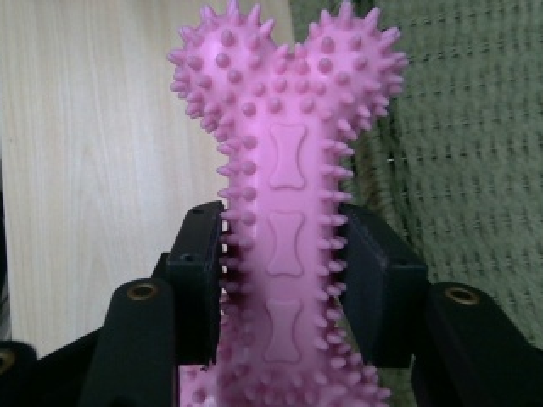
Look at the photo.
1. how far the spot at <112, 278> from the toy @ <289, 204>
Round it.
9 inches
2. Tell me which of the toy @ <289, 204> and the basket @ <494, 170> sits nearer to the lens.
the toy
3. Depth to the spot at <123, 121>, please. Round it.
11 inches
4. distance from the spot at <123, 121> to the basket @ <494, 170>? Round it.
11 inches
